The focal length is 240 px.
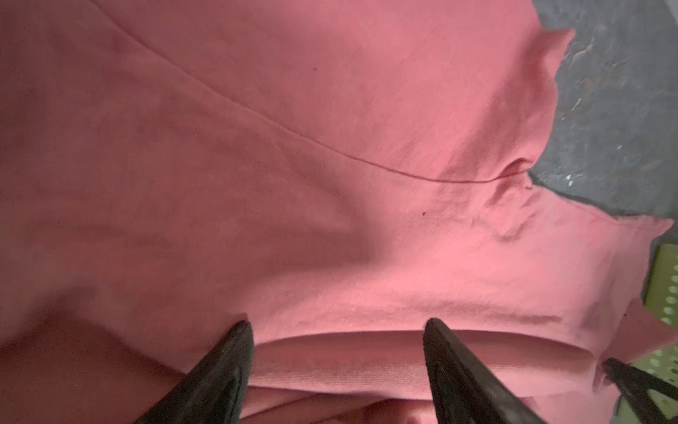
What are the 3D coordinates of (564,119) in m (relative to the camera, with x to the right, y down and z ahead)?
(0.179, -0.062, 0.188)

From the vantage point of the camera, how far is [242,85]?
92 mm

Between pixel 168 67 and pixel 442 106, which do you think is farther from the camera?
pixel 442 106

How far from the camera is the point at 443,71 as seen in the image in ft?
0.40

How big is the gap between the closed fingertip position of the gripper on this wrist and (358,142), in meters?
0.08

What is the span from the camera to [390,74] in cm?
11.1

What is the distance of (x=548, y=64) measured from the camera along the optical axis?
0.518 ft

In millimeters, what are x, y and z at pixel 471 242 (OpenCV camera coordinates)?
(81, 23, 144)

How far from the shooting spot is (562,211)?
0.20m

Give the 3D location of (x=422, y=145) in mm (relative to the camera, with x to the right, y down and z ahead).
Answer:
(43, -28, 122)

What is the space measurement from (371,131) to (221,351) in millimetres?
100

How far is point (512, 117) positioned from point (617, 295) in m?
0.29

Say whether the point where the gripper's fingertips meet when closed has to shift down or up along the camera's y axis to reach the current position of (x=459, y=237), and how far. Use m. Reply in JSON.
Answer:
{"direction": "up", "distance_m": 0.032}

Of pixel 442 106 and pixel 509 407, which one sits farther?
pixel 442 106

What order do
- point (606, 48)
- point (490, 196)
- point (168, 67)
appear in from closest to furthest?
point (168, 67) → point (490, 196) → point (606, 48)

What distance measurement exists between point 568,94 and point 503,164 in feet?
0.36

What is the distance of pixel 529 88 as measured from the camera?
149 millimetres

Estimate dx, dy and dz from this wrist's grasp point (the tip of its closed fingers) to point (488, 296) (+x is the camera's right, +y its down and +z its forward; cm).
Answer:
(10.7, 1.1, 7.4)

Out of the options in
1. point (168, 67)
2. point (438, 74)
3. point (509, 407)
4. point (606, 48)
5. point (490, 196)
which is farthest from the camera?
point (606, 48)

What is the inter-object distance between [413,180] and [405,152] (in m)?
0.01

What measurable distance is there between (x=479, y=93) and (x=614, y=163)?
0.758 ft

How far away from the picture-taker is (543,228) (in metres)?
0.19

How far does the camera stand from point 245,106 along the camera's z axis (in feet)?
0.31

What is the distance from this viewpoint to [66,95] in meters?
0.07

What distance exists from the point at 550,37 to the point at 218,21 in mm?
205

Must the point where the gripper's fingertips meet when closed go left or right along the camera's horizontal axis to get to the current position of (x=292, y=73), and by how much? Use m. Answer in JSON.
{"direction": "left", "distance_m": 0.018}
